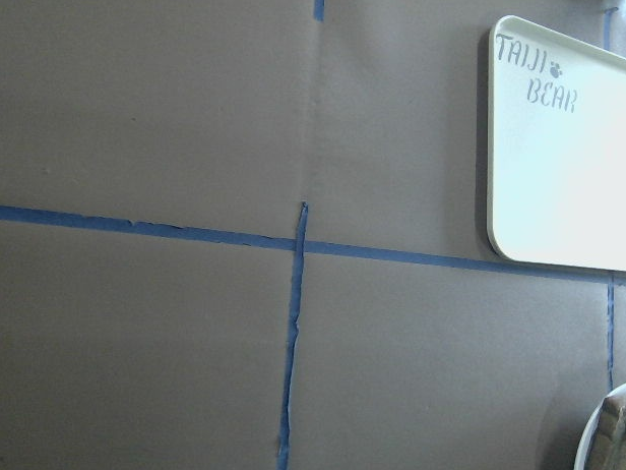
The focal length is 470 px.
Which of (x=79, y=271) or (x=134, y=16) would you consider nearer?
(x=79, y=271)

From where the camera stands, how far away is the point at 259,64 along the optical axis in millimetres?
403

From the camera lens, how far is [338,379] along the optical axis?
40.7 cm

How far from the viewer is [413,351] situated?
441 millimetres

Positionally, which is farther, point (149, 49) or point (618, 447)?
point (618, 447)

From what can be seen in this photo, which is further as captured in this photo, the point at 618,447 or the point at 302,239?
the point at 618,447

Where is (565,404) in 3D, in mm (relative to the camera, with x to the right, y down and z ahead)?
(275, 185, 515)

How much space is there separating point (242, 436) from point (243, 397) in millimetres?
30

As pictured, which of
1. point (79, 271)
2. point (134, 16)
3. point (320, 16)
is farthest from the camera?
point (320, 16)

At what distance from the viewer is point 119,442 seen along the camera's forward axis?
331 mm

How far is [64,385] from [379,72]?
372mm

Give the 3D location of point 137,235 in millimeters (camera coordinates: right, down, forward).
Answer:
(-130, 0, 350)

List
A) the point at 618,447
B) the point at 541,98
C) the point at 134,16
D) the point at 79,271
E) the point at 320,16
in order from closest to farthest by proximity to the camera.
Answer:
the point at 79,271, the point at 134,16, the point at 320,16, the point at 618,447, the point at 541,98

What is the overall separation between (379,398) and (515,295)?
0.626 ft

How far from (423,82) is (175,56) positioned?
24.1 cm

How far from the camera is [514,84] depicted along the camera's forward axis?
0.525 meters

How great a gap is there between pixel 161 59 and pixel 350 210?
0.653 feet

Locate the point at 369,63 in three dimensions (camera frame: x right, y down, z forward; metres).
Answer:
(0.053, -0.162, 0.449)

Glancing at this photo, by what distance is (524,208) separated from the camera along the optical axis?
1.686ft

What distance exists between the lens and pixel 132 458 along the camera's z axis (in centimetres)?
33.4

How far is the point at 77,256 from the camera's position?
33.2 cm

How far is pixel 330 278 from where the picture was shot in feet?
1.354

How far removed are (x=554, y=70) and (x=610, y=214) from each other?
7.26 inches
